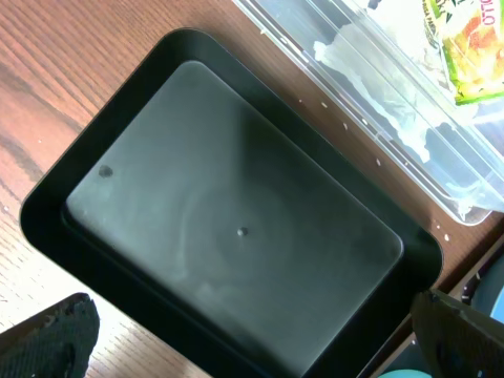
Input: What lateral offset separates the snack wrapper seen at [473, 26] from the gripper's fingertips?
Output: Something like 15.7 centimeters right.
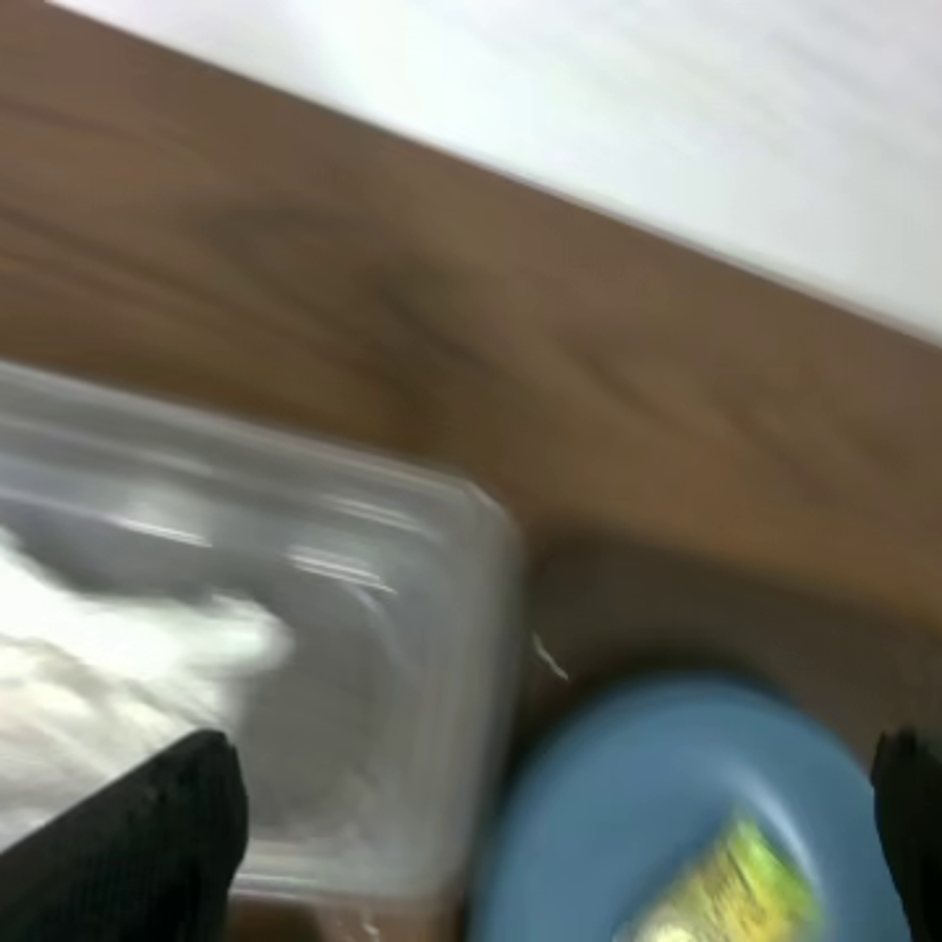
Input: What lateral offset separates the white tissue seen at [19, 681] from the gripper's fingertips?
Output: Something like 18.6 centimeters left.
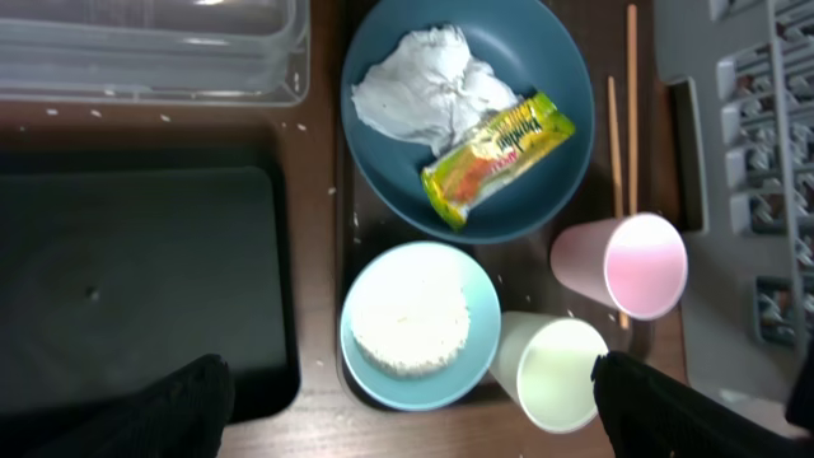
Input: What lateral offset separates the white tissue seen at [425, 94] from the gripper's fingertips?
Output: Something like 1.2 centimeters right.
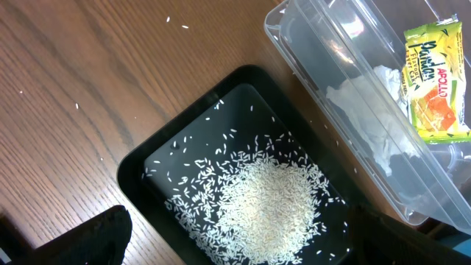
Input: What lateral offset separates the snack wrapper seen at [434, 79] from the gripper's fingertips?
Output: Something like 21.4 centimeters right.
